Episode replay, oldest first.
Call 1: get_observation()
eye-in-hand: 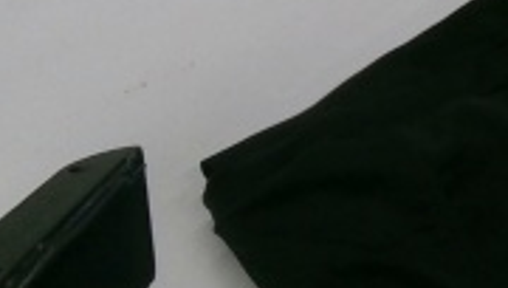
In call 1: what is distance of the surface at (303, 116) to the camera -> Approximately 8 inches
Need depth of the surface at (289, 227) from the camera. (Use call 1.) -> Approximately 7 inches
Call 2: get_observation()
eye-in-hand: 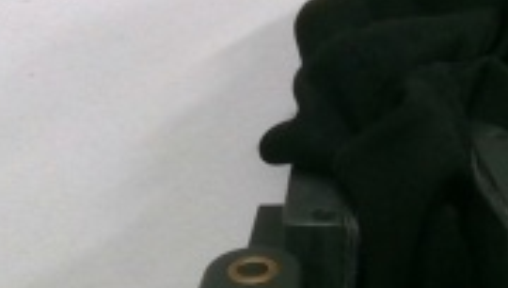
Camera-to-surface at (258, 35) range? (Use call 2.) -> Approximately 6 inches
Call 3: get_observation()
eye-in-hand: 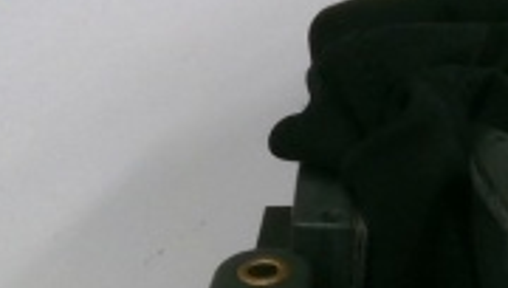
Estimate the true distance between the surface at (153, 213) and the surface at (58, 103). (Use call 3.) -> Approximately 3 inches
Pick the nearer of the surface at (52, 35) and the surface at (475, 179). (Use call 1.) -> The surface at (475, 179)
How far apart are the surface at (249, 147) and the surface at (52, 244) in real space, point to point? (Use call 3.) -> Approximately 3 inches
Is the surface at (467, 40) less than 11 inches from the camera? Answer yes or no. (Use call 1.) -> Yes
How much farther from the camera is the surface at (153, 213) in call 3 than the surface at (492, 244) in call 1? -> 3 inches
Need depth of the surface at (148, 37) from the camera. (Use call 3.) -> Approximately 11 inches
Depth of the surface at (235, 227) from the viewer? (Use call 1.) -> Approximately 7 inches
